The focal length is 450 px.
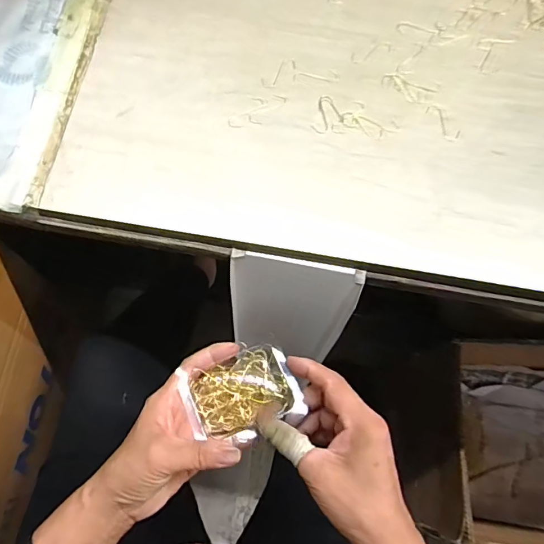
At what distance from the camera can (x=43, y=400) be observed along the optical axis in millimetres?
606

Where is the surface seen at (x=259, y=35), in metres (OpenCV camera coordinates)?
(-0.016, -0.244, 0.475)

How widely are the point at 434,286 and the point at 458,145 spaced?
14.0 centimetres

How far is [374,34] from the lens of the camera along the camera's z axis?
0.489m

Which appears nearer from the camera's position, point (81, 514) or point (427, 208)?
point (81, 514)

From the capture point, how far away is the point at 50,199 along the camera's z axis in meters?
0.391

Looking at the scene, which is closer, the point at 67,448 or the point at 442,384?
the point at 67,448

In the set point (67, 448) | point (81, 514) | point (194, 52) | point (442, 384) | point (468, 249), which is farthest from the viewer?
point (442, 384)

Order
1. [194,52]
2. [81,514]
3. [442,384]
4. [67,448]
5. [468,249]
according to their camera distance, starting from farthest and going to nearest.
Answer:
[442,384] → [67,448] → [194,52] → [468,249] → [81,514]

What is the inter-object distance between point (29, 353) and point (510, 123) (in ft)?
1.944

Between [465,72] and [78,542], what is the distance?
1.778 ft

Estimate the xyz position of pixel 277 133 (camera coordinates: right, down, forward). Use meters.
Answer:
(0.002, -0.133, 0.441)

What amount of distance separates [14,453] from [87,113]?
1.448 feet

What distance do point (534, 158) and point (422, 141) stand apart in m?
0.100

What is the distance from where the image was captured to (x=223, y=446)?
0.322 m

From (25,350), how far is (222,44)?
0.428 m

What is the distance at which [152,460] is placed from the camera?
12.18 inches

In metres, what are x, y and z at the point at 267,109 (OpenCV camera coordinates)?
(-0.008, -0.158, 0.446)

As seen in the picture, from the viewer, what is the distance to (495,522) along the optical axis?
39.90 inches

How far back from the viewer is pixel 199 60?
454 millimetres

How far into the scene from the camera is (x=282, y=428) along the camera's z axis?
1.096 feet

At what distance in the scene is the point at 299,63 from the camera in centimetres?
46.6

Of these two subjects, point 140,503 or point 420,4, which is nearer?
point 140,503
